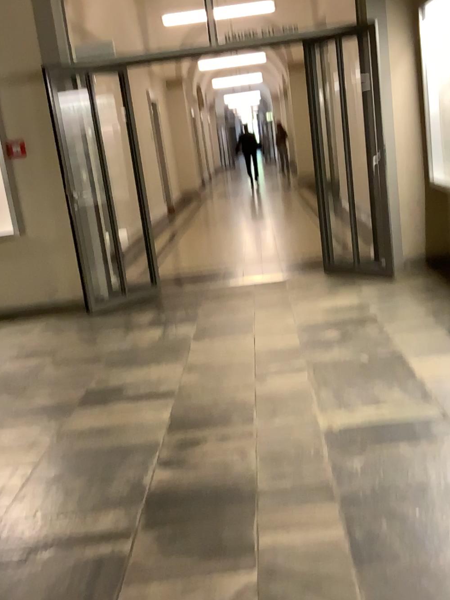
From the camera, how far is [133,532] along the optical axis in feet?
8.80

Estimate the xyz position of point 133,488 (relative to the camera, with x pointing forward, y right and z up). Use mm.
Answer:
(3036, -384, -795)

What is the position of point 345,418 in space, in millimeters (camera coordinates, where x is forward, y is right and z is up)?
(3465, 583, -572)

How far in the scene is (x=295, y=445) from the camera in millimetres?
3239

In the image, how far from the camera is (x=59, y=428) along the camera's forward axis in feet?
12.6

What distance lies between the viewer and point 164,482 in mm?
3051

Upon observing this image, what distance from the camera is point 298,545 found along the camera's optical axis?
2448 mm

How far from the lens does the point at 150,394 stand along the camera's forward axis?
416 centimetres

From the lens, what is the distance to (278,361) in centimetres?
443

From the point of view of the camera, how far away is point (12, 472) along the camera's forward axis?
337cm

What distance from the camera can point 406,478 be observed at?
280 centimetres
